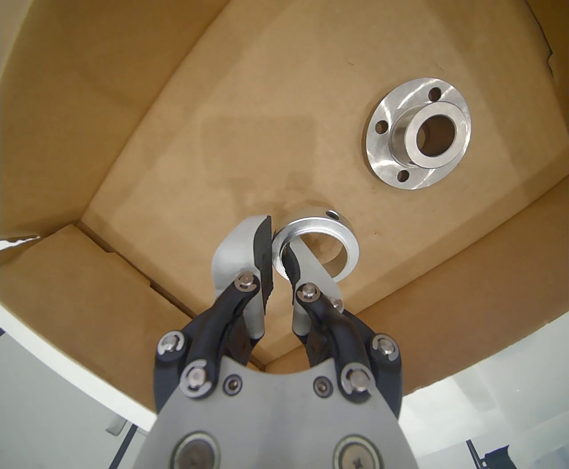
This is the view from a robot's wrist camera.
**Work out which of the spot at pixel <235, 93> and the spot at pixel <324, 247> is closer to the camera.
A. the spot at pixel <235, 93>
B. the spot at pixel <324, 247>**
A

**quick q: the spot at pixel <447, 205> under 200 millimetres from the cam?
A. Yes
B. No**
A

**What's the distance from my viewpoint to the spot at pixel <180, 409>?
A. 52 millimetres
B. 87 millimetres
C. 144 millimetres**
A

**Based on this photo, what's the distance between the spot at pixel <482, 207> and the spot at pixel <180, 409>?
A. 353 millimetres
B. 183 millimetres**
B

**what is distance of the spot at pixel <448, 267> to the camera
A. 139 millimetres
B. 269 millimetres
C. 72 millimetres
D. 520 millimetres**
A

